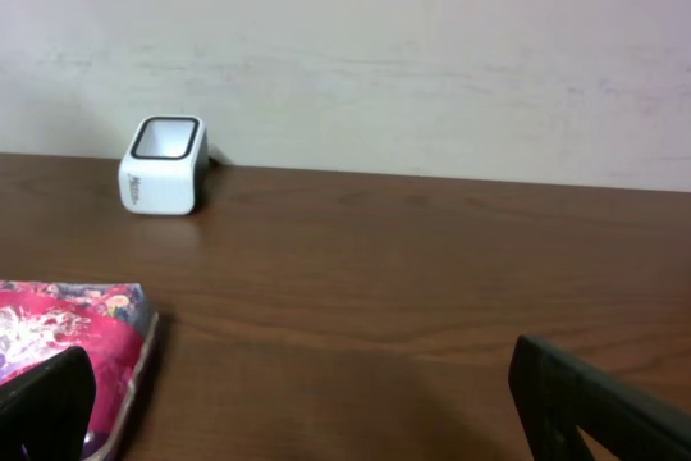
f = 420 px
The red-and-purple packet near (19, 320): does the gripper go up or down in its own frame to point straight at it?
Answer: down
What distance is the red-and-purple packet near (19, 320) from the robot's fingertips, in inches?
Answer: 9.2
